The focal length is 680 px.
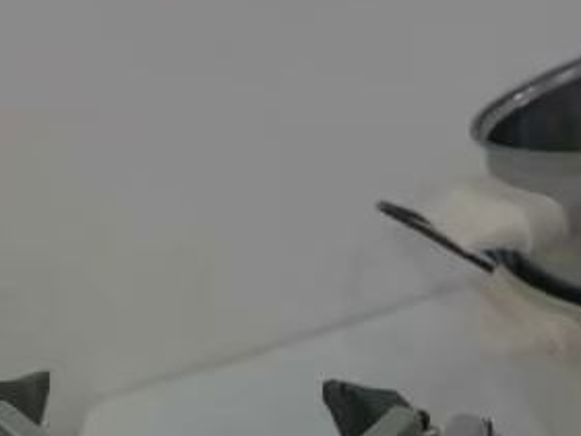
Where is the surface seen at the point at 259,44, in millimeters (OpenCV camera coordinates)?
(-31, -157, 631)

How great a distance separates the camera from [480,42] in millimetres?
670

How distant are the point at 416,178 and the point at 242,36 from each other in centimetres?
21.3

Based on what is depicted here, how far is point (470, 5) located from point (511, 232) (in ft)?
1.251

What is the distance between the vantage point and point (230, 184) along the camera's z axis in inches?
25.65

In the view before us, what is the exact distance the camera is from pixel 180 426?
0.597m

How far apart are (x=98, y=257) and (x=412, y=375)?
30.1cm

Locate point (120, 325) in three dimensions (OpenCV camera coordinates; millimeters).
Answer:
(-168, 107, 658)

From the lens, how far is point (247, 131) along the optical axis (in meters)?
0.644

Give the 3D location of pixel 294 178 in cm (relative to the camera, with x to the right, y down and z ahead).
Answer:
(0.1, -3.7, 66.3)

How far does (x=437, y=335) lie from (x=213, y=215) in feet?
0.754

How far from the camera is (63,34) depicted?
0.591 m

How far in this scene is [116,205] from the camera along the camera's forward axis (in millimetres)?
633

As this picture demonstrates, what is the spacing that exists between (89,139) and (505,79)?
0.388 metres

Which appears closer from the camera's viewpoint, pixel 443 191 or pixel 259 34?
pixel 259 34

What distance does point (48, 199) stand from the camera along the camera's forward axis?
2.027ft

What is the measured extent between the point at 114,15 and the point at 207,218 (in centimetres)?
20.5

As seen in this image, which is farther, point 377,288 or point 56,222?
point 377,288

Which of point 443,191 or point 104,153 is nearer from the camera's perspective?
point 104,153

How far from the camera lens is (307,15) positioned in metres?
0.634

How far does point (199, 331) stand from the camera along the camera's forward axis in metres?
0.675
